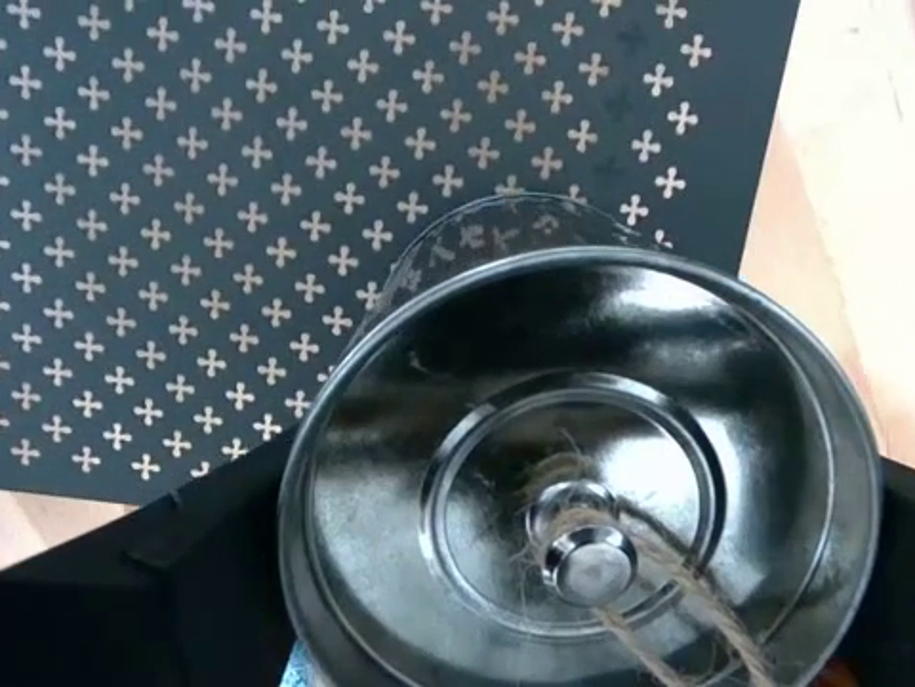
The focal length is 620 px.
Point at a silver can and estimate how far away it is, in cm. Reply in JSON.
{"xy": [553, 342], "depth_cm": 8.0}
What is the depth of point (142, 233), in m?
0.157
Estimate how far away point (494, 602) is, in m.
0.089
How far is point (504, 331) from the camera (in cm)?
7.9
